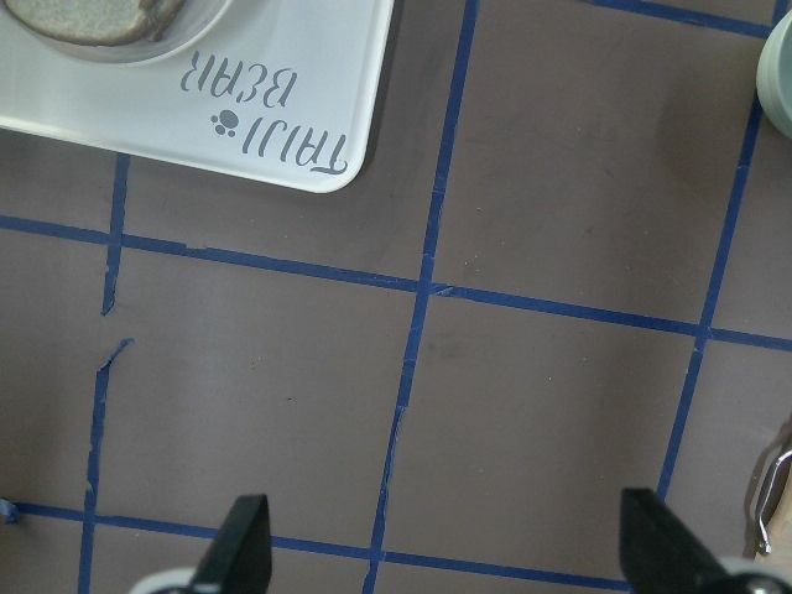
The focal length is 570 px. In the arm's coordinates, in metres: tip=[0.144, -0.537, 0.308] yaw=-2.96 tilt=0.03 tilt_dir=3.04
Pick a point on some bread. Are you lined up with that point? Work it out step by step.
Bread: at (76, 21)
Where the gripper would land: (402, 329)
Error right in the image ~ -0.235 m
Error up in the image ~ 0.236 m
Image right, in the arm's axes = (cos(yaw), sin(yaw)) = (cos(-2.96), sin(-2.96)) = (-0.984, -0.181)
Image up, in the arm's axes = (-sin(yaw), cos(yaw)) = (0.181, -0.984)
Move = error right * image right + error up * image up = -0.235 * (-0.984, -0.181) + 0.236 * (0.181, -0.984) = (0.274, -0.190) m
Target = tip + move = (0.144, -0.537) + (0.274, -0.190) = (0.418, -0.727) m
Distance to move = sqrt(0.274**2 + (-0.190)**2) = 0.333 m
Lined up (within 0.02 m)? 0.333 >= 0.02, so no
